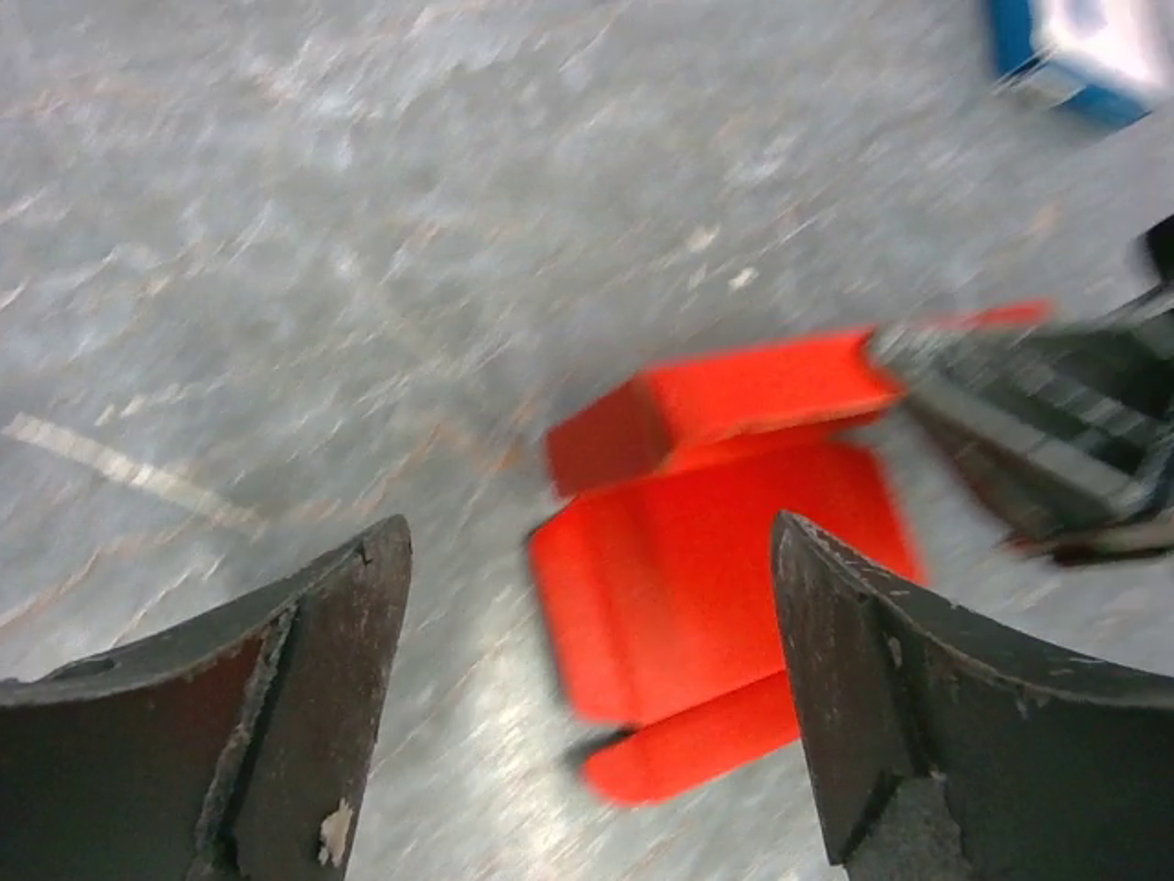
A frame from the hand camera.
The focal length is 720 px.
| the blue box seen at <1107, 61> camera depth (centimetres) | 41.3 |
